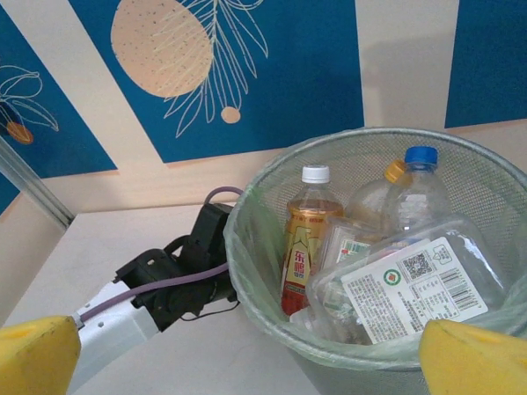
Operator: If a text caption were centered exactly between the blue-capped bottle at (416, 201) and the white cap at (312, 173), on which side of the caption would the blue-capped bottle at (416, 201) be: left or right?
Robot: right
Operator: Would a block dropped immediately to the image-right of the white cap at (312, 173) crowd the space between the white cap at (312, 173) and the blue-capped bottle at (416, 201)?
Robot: yes
